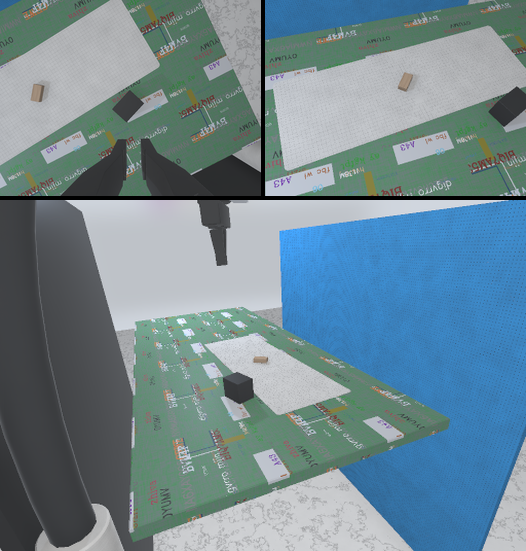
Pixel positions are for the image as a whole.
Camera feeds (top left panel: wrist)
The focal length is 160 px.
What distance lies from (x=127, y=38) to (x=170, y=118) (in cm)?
24.6

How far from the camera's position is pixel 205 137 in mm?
444

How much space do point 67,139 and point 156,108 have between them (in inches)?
10.27

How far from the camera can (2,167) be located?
43.8cm

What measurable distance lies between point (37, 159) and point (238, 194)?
0.573 m

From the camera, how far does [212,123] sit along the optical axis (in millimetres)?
442

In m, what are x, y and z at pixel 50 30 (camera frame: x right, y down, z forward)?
(-0.213, -0.178, 0.422)

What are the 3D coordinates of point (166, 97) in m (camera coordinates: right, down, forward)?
(0.098, -0.002, 0.436)

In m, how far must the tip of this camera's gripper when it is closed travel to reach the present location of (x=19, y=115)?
0.437

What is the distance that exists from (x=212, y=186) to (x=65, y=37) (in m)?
0.639

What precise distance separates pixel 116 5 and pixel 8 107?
15.79 inches

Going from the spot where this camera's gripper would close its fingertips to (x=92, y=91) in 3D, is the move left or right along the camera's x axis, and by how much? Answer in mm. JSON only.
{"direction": "left", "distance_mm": 105}

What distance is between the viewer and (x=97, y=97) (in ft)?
1.418

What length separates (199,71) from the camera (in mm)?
434

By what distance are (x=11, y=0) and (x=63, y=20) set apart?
1.780 ft

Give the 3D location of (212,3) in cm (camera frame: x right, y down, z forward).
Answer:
(65.4, -75.1, 125.8)

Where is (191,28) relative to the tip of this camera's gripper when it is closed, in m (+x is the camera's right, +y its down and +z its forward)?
(0.163, -0.226, 0.313)

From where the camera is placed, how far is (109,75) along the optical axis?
1.410 feet

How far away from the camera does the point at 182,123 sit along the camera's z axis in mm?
441

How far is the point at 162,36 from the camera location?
0.428 m

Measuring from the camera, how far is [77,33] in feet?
1.387
